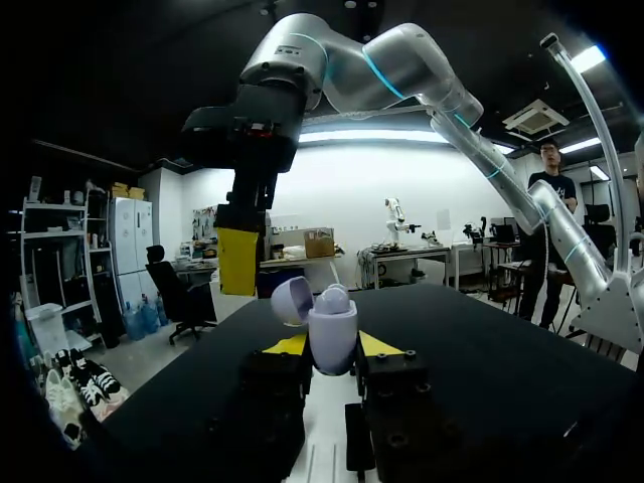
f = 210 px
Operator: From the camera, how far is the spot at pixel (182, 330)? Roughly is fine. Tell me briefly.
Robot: 6 feet or so.
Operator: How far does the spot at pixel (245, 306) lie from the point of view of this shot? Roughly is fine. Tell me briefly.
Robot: 2 feet.
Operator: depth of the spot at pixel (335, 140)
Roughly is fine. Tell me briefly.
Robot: Close to 10 feet.
